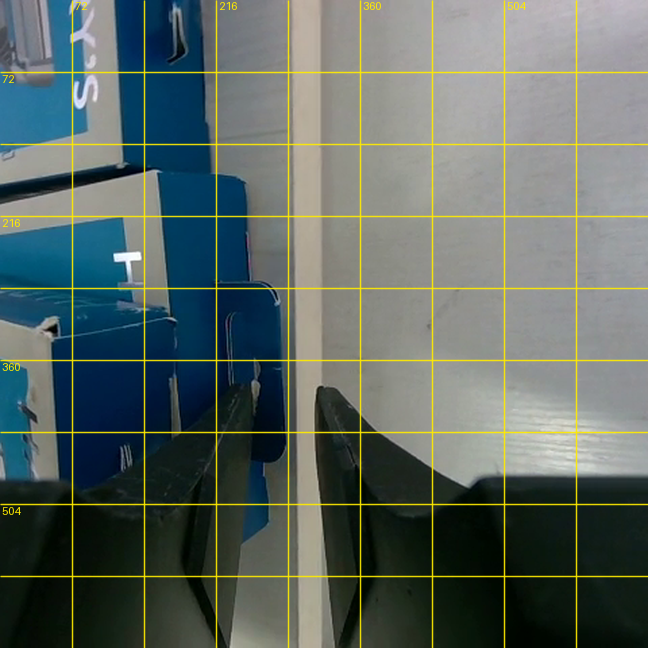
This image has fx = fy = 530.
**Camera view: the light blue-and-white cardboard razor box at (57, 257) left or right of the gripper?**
left

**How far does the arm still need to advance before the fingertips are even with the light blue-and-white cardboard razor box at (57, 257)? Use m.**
0.04 m

